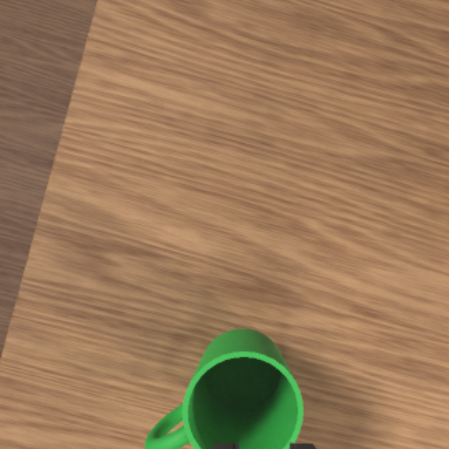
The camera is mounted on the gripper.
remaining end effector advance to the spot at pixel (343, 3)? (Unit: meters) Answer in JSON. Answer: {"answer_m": 0.264}
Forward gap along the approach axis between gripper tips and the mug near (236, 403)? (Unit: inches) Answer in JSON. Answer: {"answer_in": 6.2}
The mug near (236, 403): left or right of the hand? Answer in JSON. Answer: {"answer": "left"}
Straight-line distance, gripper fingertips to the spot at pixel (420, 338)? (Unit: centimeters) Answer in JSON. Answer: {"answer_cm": 22.8}
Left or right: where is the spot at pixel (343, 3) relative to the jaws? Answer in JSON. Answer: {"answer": "right"}
